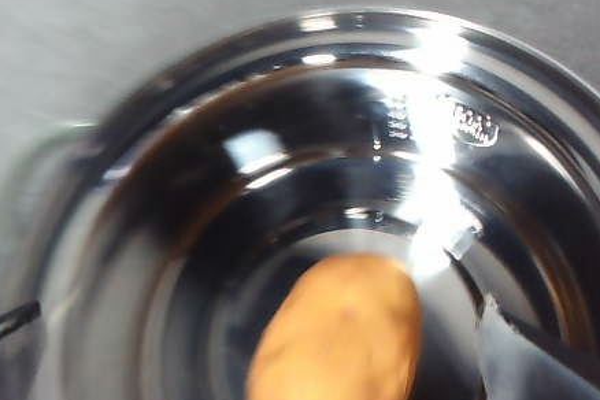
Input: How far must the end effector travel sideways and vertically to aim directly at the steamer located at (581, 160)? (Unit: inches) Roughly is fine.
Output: Approximately 4 in right and 0 in up.
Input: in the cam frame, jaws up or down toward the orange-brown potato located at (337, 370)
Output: Looks like down.
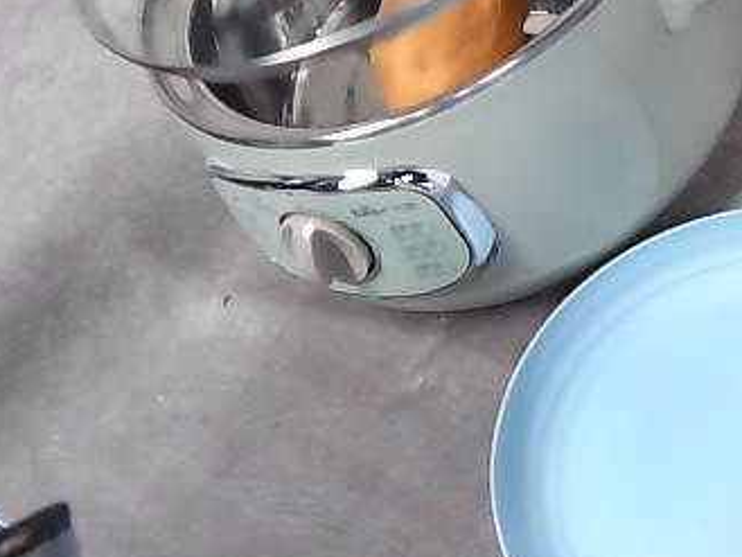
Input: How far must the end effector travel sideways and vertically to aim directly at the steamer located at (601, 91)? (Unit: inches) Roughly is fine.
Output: Approximately 2 in right and 1 in up.
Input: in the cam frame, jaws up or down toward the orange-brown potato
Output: Looks like up.
